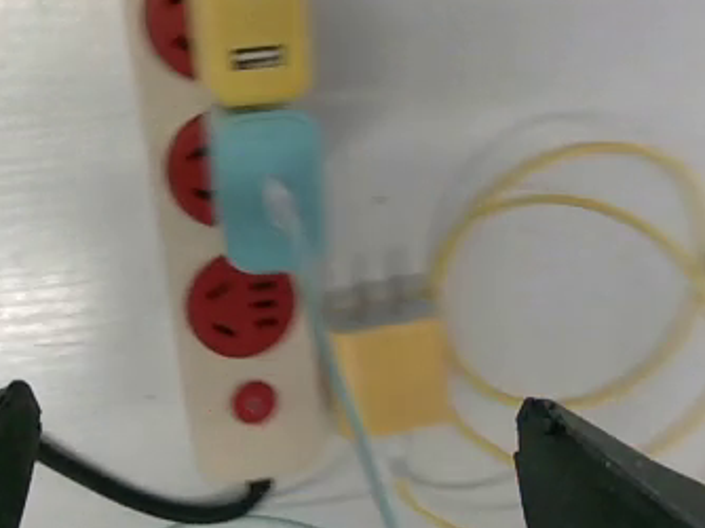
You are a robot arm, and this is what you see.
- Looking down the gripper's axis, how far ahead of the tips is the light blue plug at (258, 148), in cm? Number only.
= 8.8
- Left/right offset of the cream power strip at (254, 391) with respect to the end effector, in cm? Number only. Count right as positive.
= -1.4
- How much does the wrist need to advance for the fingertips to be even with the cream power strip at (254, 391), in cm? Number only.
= 7.9
